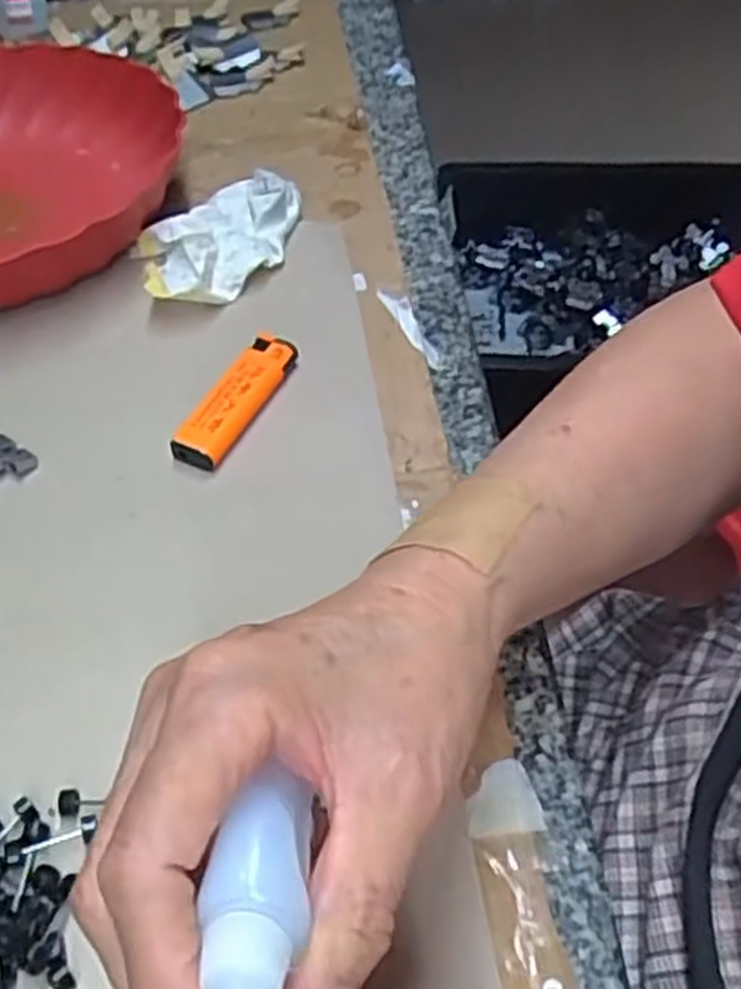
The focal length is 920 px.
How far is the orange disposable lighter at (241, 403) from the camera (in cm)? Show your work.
Opposite edges: (284, 338), (185, 464)
True size ≈ 7.6 cm
Apparent size = sqrt((284 - 185)^2 + (464 - 338)^2) = 160 px
Distance from the camera = focal length * true size / apparent size = 920 * 7.6 / 160 = 43.7 cm
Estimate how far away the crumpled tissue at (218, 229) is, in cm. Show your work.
Opposite edges: (144, 288), (300, 204)
True size ≈ 9.8 cm
Apparent size = sqrt((300 - 144)^2 + (288 - 204)^2) = 177 px
Distance from the camera = focal length * true size / apparent size = 920 * 9.8 / 177 = 50.9 cm
